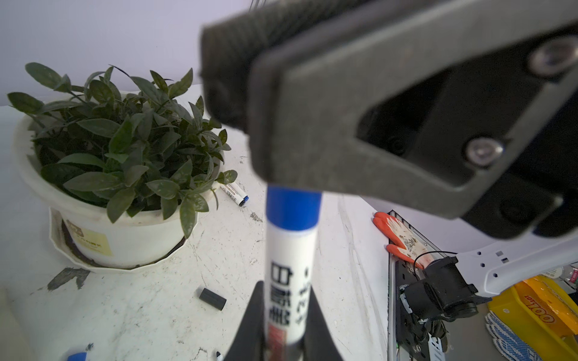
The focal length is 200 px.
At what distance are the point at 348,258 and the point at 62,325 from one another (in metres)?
0.443

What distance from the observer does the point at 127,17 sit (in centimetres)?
37.5

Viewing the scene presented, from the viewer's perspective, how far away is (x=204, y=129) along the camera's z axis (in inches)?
8.16

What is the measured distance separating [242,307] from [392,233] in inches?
18.31

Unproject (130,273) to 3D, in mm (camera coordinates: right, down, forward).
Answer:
(-188, 109, 249)

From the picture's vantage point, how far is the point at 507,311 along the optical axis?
565 mm

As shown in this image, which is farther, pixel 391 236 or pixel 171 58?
pixel 391 236

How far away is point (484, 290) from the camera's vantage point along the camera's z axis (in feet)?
1.077

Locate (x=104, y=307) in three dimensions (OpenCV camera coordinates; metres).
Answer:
(-0.196, 0.133, 0.222)

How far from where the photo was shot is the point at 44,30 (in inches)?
11.82

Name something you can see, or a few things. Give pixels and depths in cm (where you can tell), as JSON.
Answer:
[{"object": "blue cap", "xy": [293, 208]}, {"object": "plant pot", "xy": [103, 238], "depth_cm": 19.1}]

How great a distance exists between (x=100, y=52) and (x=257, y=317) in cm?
51.9

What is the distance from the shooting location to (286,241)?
47 millimetres

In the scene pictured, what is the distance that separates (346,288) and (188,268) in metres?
0.293

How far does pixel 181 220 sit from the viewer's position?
14.4 cm

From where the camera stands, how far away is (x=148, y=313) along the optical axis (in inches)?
9.31

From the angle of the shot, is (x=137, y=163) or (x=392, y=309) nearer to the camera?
(x=137, y=163)
